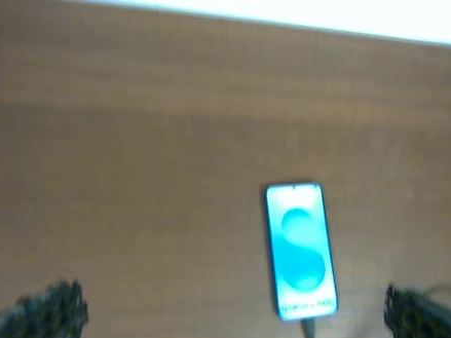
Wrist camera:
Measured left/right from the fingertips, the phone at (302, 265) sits 2.8 inches right.
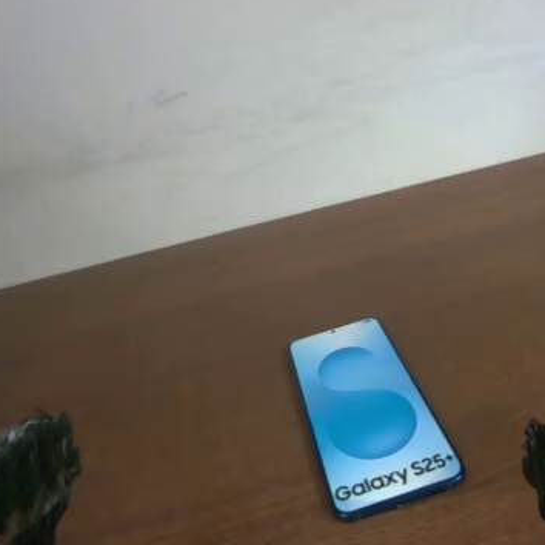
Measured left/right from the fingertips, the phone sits 1.8 inches right.
